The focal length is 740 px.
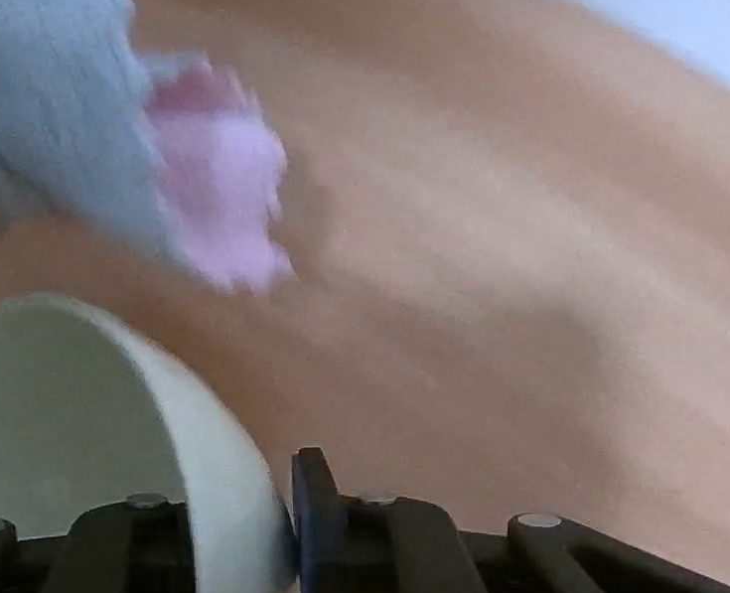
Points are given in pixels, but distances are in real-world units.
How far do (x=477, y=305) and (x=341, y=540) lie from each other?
15.3 centimetres

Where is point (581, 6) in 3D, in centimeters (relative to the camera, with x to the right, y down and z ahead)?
(10.7, -13.8, 32.8)

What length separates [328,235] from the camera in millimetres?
255

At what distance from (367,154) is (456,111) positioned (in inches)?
1.68

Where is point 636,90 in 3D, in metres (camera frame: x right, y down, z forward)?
(0.119, -0.088, 0.300)

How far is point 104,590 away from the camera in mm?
72

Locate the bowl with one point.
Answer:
[74,449]

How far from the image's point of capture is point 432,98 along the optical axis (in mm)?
290

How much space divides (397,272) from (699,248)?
0.116 metres

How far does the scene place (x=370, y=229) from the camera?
0.256 m

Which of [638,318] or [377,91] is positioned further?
[377,91]

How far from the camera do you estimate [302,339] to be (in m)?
0.234

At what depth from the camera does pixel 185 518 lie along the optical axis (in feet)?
0.327

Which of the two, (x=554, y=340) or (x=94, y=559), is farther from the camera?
(x=554, y=340)

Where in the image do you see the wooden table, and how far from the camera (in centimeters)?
(571,230), 25.9 centimeters

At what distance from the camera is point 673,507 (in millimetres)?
208

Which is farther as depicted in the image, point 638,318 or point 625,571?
point 638,318

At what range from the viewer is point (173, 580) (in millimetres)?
92
